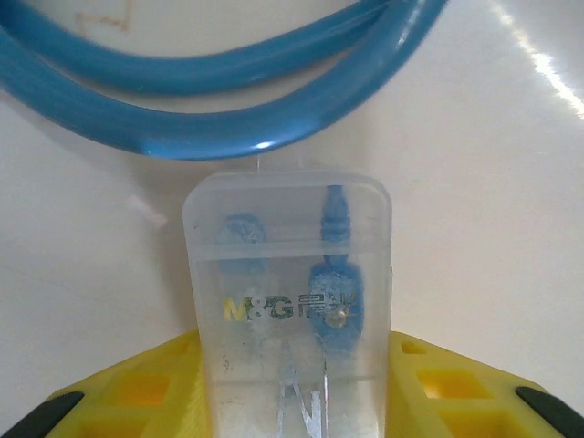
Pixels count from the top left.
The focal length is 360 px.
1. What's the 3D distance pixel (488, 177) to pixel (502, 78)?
24 mm
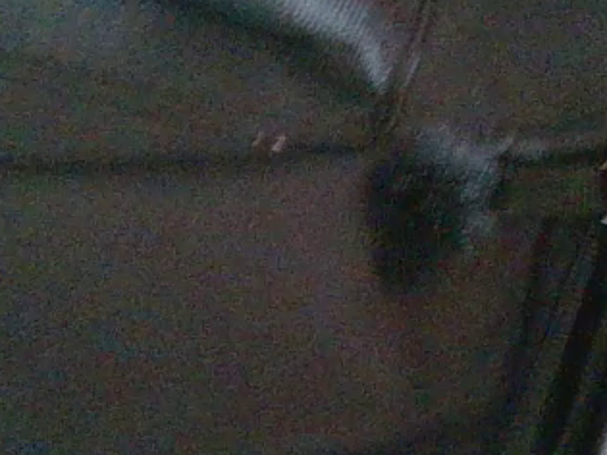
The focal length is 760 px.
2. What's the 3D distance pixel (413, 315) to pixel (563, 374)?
36 mm
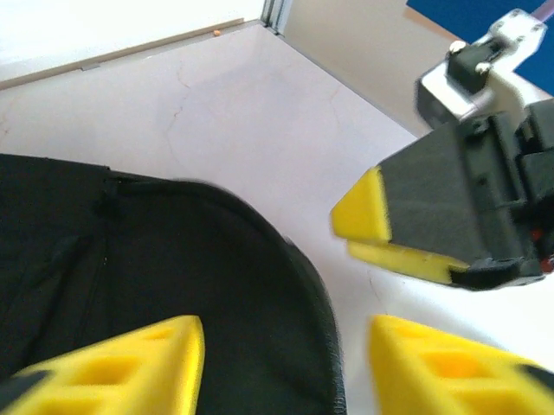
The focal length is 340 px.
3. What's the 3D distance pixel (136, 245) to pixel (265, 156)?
209 mm
